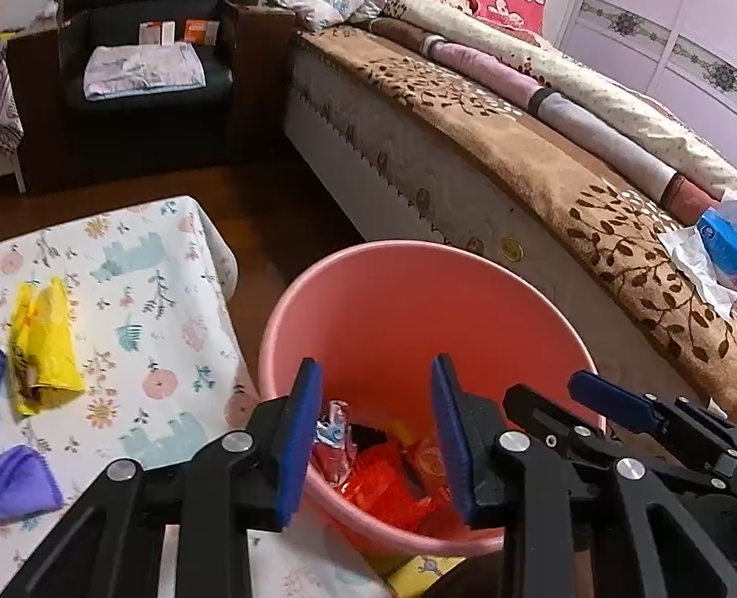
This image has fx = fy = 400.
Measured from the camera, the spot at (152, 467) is 17.9 centimeters away.
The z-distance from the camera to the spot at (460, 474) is 8.0 centimeters.
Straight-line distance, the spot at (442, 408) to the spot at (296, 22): 129.0 centimeters.
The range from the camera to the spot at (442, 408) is 10.2 centimeters.
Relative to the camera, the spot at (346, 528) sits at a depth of 17.7 centimeters.
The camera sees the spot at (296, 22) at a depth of 100.3 centimeters.
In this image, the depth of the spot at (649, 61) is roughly 179.1 centimeters.
